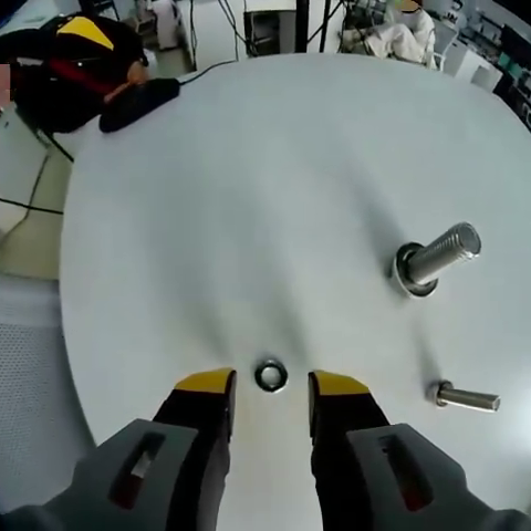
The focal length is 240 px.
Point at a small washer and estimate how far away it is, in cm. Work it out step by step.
Location: (270, 377)
Endpoints: (254, 376), (287, 376)
Size in pixels = 287 - 254 = 33 px
Actual size ≈ 1.9 cm
Distance from the camera = focal length × actual size / size in pixels = 240 × 1.9 / 33 = 13.8 cm
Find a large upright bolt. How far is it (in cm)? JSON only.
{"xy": [436, 258], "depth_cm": 9.8}
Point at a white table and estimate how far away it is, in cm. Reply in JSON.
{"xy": [264, 178], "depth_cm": 17.2}
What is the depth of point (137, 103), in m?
0.196
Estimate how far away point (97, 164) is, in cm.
19.6
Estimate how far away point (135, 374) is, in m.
0.134
